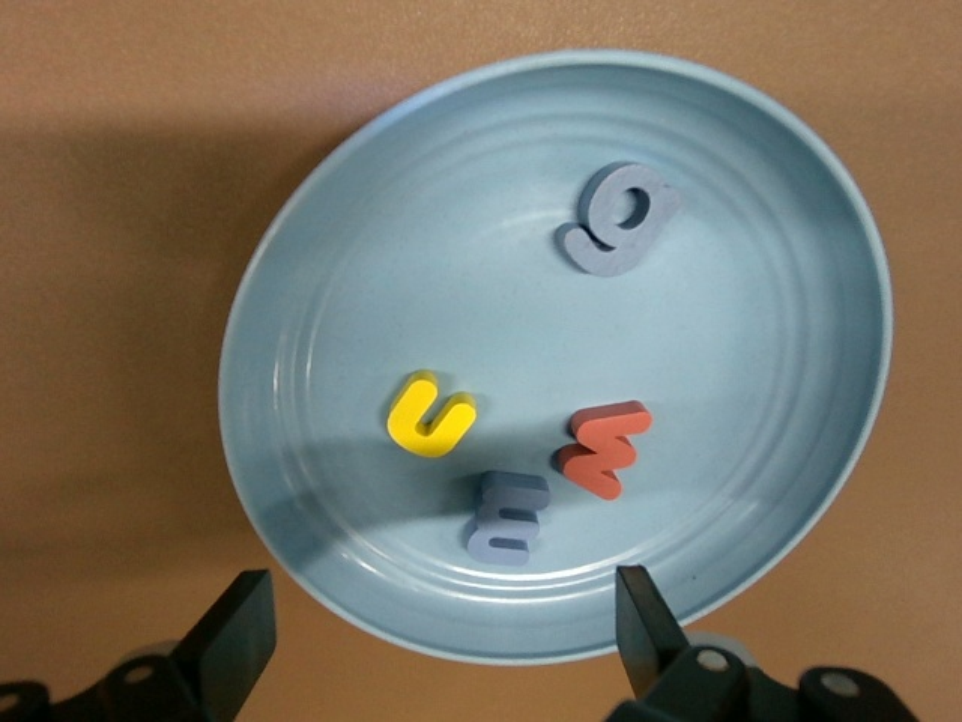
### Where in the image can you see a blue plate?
<782, 391>

